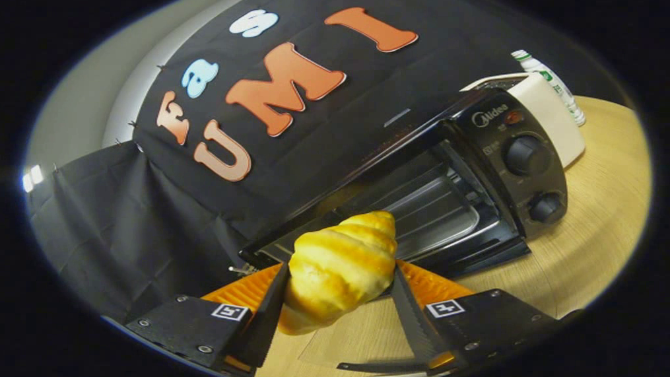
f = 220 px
**Is the point at (193, 202) further away from the camera than the orange ribbed plate at (431, 283)? Return a boolean.**
True

**Range to the point at (318, 63)? Round it.**
About 56 cm

**Pick the farther one: the point at (465, 74) or the golden croissant at (338, 270).**
The point at (465, 74)

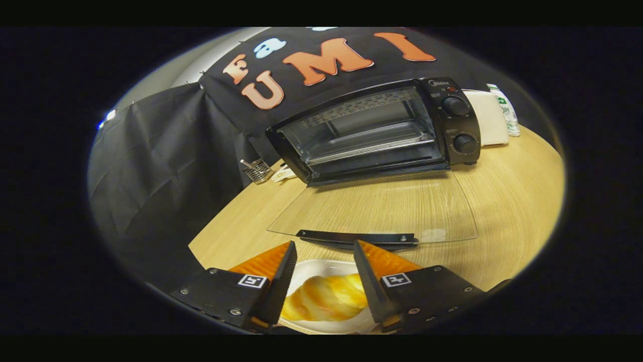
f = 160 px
**Is the white tray at (314, 268) further away from the camera than the golden twisted bread roll at (324, 297)? Return a boolean.**
True

**Range to the black toaster oven at (374, 128)? Round it.**
About 38 cm

**Pick the farther one: the point at (427, 259) or the point at (436, 156).**
The point at (436, 156)

